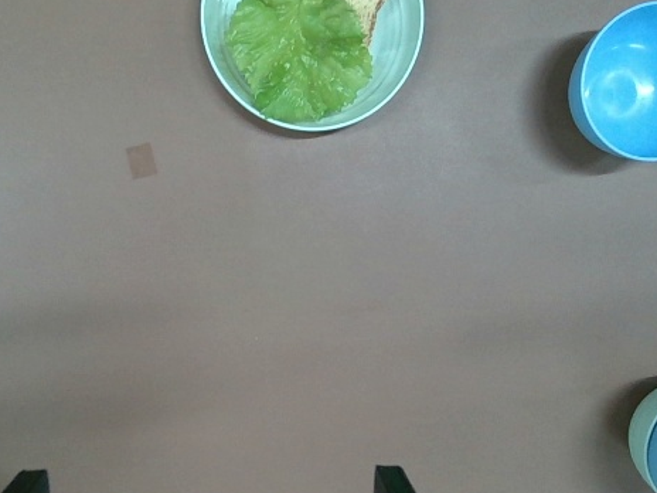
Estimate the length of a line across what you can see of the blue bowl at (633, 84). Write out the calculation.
Physical span ≈ 12.9 cm
Edges: (633, 7), (633, 159)
Apparent span = 159 − 7 = 152 px
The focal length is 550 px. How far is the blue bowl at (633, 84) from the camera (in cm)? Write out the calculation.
Distance from the camera = focal length × physical span / apparent span = 550 × 12.9 / 152 = 46.7 cm
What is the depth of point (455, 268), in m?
0.532
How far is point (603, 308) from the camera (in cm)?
54.0
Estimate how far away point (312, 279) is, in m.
0.530
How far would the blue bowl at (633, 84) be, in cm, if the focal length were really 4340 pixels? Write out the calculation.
Distance from the camera = focal length × physical span / apparent span = 4340 × 12.9 / 152 = 368.3 cm
